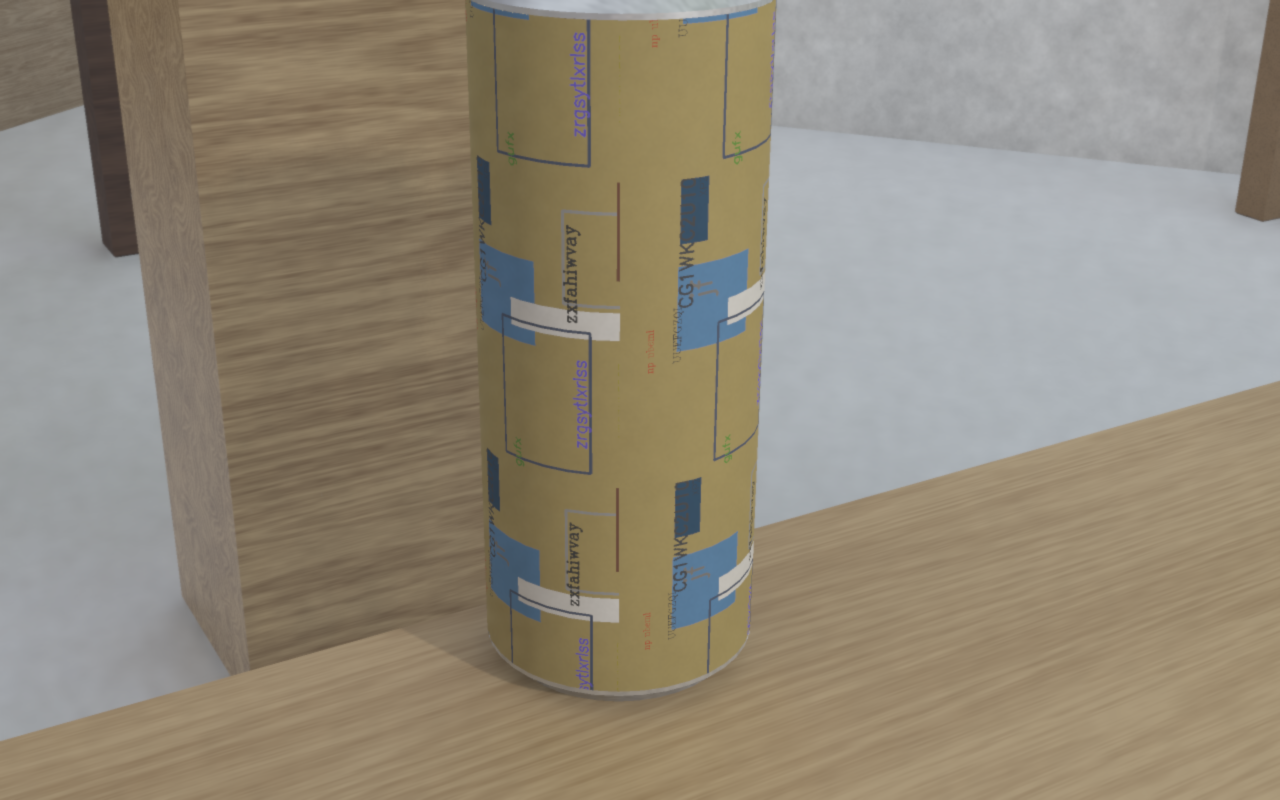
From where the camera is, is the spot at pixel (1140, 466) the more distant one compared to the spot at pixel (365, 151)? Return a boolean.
False
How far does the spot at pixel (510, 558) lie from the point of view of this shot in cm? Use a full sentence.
The depth of the spot at pixel (510, 558) is 29.5 centimetres.
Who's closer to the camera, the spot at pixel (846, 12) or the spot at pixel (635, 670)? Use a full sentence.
Out of the spot at pixel (846, 12) and the spot at pixel (635, 670), closest to the camera is the spot at pixel (635, 670).
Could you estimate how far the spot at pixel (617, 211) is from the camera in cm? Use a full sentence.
Seen from the camera, the spot at pixel (617, 211) lies at a depth of 25.9 centimetres.
